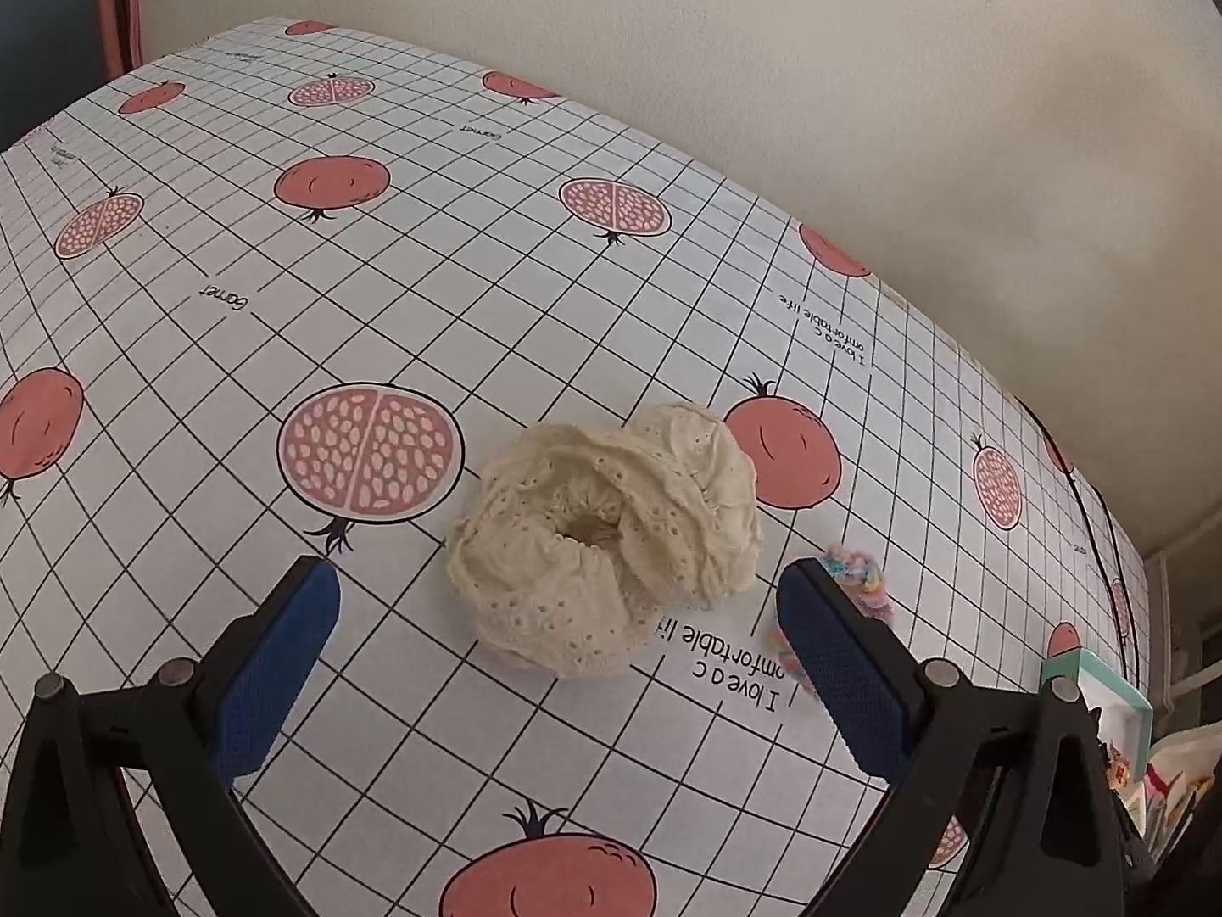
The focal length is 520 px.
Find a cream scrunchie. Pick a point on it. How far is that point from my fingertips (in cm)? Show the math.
Where the fingertips would meet: pixel (553, 550), depth ≈ 13.1 cm
Cream scrunchie: pixel (588, 528), depth ≈ 16.3 cm
Ahead = object depth - fingertip depth = 16.3 - 13.1 = 3.2 cm
Right of the fingertips ≈ 1.1 cm
Down from the fingertips ≈ 0.2 cm
Distance = sqrt(ahead^2 + right^2 + down^2) = sqrt(3.2^2 + 1.1^2 + 0.2^2) = 3.4 cm
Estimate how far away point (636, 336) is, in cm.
24.9
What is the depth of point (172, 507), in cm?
15.6
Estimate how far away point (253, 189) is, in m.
0.255
